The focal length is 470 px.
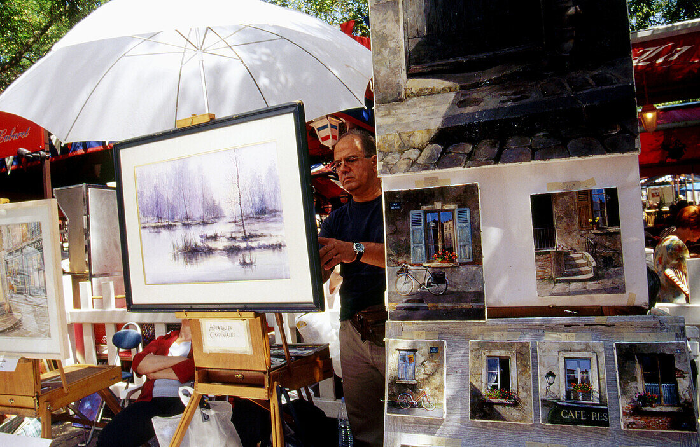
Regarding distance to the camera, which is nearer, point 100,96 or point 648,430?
point 648,430

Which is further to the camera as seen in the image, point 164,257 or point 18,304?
point 18,304

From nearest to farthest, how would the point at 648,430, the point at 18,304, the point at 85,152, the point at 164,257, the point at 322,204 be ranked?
1. the point at 648,430
2. the point at 164,257
3. the point at 18,304
4. the point at 85,152
5. the point at 322,204

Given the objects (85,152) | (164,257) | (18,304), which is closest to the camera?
(164,257)

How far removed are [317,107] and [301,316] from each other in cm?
122

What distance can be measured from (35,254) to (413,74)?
6.15ft

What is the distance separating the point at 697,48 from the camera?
3.02 metres

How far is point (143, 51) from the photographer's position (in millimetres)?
2564

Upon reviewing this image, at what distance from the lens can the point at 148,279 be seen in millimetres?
1791

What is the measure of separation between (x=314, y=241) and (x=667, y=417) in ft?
3.18

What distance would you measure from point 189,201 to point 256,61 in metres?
1.31

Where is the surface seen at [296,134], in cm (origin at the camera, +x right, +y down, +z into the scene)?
(-16, -27, 144)

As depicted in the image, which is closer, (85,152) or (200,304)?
(200,304)

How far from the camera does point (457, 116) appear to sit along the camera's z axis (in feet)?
3.86

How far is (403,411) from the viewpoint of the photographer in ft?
3.91

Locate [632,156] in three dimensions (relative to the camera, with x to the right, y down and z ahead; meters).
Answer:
(0.63, -0.15, 1.05)

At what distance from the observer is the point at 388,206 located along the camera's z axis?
48.8 inches

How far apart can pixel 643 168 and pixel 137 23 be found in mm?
6442

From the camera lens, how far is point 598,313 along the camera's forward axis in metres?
1.10

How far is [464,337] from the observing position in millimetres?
1181

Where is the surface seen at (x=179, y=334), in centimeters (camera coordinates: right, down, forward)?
(-95, 62, 263)

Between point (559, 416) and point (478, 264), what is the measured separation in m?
0.39

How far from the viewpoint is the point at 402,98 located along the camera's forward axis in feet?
4.07
